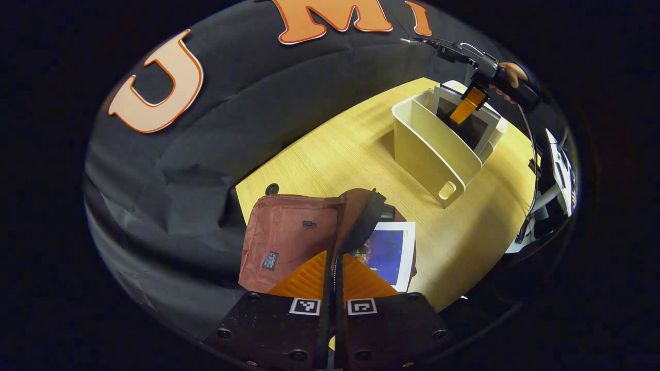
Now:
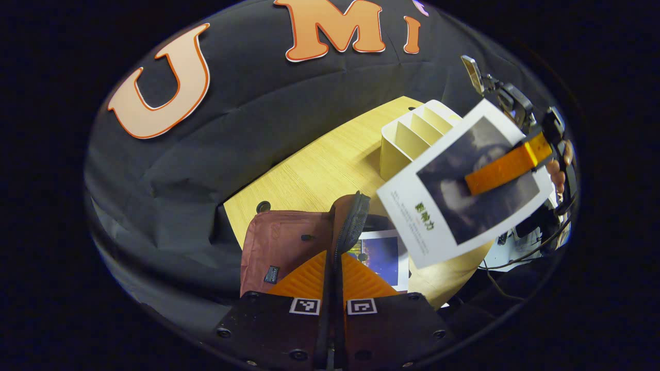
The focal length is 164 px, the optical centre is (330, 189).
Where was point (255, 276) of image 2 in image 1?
[255, 261]
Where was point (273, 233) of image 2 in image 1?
[274, 218]
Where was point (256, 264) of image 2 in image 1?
[256, 249]
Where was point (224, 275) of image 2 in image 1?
[231, 258]
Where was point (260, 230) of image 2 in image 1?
[263, 214]
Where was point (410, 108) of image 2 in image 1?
[429, 88]
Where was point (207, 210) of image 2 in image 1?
[218, 194]
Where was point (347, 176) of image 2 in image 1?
[359, 158]
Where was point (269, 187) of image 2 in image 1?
[279, 169]
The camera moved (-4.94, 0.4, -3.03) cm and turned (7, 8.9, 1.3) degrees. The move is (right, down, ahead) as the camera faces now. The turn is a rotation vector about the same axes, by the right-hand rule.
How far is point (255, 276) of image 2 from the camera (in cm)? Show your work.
Same point in image 1: (255, 261)
Lens distortion: too large to triangulate
Depth ≈ 31.4 cm
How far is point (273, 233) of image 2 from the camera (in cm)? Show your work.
Same point in image 1: (274, 218)
Lens distortion: too large to triangulate
Depth ≈ 38.1 cm
